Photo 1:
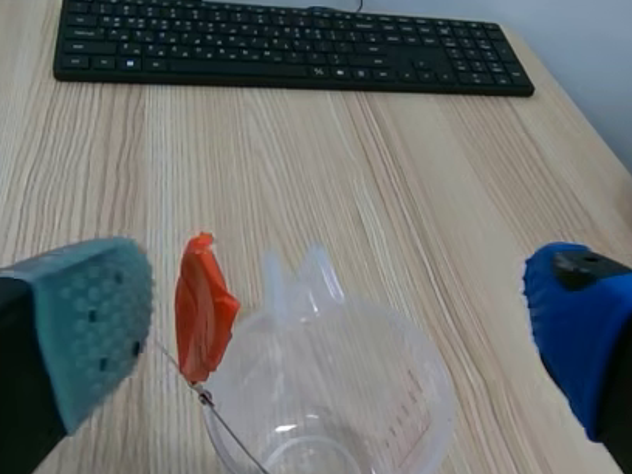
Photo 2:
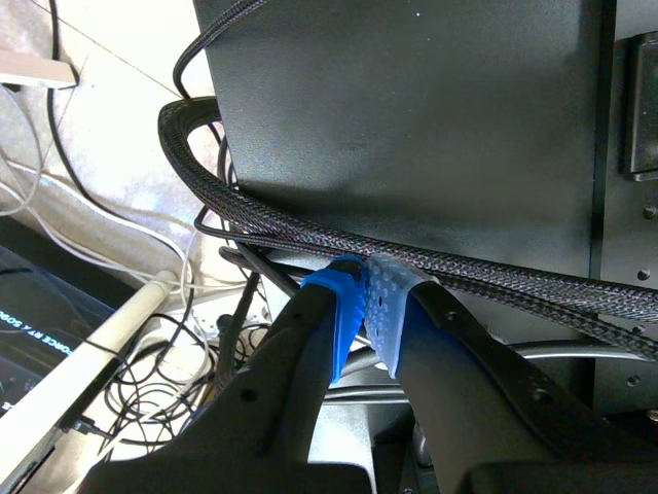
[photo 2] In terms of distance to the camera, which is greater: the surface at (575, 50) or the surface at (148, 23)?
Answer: My answer is the surface at (148, 23).
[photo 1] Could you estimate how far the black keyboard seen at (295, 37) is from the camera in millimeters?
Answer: Around 552 millimetres.
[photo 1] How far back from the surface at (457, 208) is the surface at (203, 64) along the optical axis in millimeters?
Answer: 74 millimetres behind.
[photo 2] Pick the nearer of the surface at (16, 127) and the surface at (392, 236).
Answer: the surface at (392, 236)
